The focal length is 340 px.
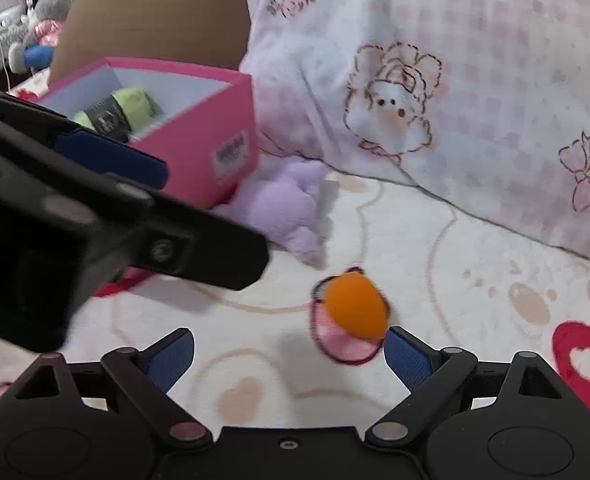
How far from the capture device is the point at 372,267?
272mm

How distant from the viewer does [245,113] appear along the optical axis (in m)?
0.30

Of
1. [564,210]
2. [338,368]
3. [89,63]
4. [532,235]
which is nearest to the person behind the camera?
[338,368]

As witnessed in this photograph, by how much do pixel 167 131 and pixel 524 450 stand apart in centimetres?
26.5

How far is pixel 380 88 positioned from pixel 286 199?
0.14m

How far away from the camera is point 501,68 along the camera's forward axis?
0.826 feet

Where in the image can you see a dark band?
(108, 118)

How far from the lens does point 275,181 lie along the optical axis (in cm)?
29.9

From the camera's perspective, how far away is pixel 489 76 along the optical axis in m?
0.26

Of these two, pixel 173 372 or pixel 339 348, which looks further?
pixel 339 348

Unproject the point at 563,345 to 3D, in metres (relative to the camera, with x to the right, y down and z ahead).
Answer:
(0.222, 0.083, 0.209)

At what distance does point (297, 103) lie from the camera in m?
0.33

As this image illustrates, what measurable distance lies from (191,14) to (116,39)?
0.583 feet

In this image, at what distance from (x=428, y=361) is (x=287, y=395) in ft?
0.43

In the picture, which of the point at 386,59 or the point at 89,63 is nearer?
the point at 386,59

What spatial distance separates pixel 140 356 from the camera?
0.09 metres

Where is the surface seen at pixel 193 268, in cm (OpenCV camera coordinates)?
(-2.5, 0.7, 8.2)

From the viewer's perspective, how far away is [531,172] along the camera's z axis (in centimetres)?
25.9
